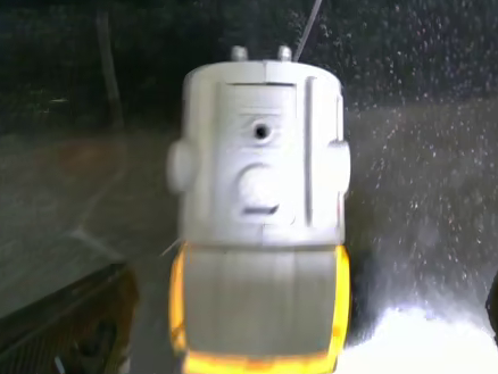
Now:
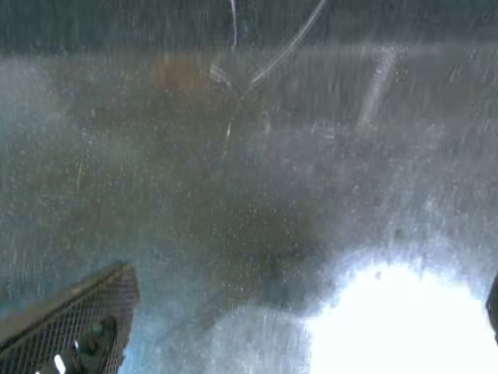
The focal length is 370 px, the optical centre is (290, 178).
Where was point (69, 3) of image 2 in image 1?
out of view
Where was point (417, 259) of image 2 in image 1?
out of view
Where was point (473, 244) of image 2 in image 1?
out of view
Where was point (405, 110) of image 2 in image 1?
[479, 269]
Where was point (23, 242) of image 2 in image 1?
out of view
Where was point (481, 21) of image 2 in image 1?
out of view
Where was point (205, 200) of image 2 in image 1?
out of view
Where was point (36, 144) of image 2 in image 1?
out of view
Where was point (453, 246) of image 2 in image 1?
out of view
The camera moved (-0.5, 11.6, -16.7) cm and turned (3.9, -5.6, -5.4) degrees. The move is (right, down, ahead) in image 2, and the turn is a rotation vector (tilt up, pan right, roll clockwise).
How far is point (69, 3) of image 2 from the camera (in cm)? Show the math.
Same point in image 1: out of view, so can't triangulate
Estimated depth: about 34.3 cm
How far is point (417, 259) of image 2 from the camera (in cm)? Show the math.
Same point in image 1: out of view, so can't triangulate
Estimated depth: about 28.7 cm
